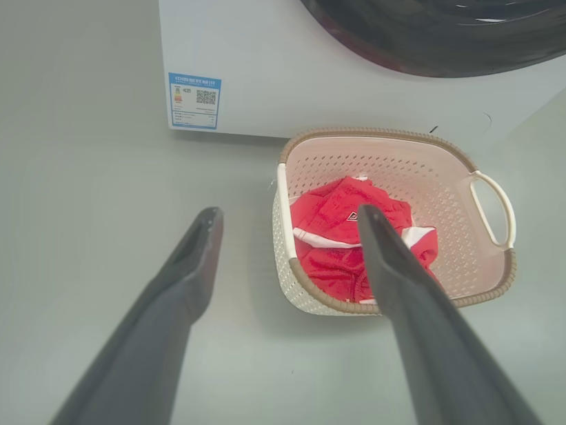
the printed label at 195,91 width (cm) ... 6.5
